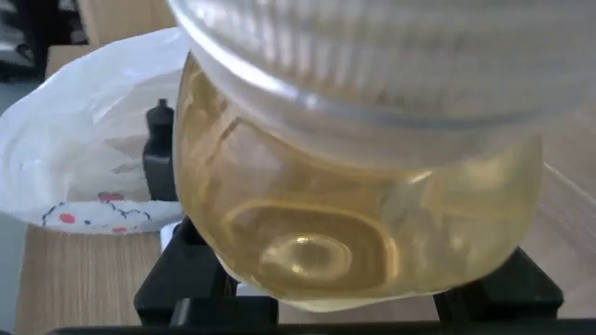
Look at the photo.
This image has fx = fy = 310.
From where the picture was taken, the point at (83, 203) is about 0.303 metres away.
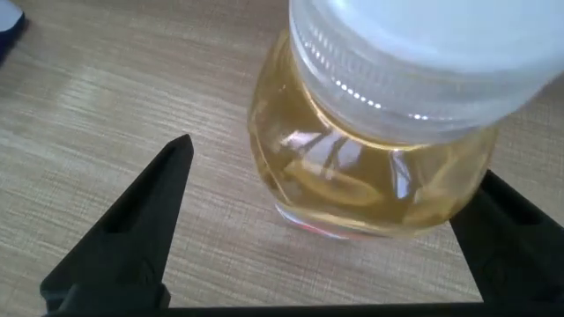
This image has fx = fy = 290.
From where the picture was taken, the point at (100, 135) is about 0.224 metres away.
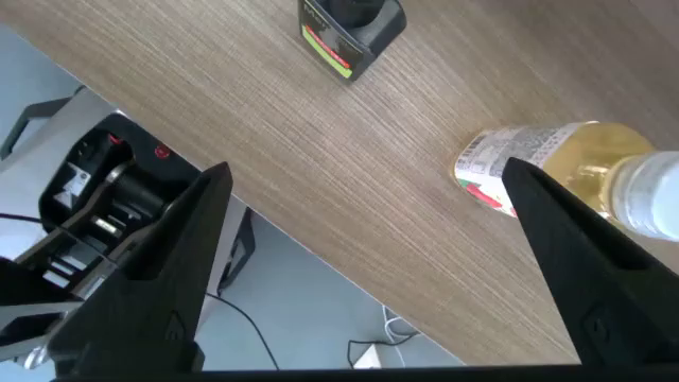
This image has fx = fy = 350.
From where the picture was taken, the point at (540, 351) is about 0.362 metres away.
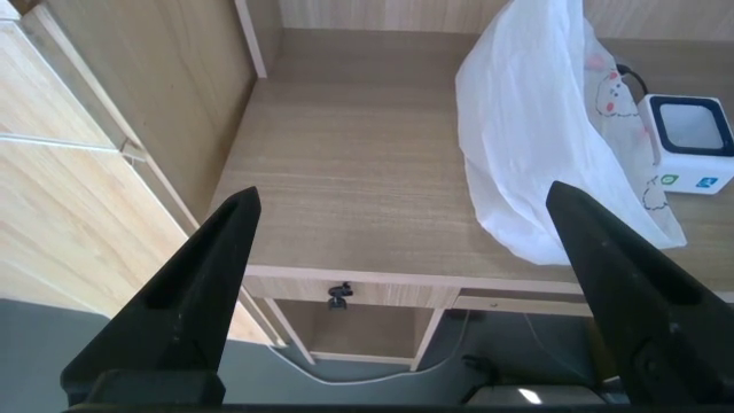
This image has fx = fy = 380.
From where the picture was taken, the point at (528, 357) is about 1.023 metres away.
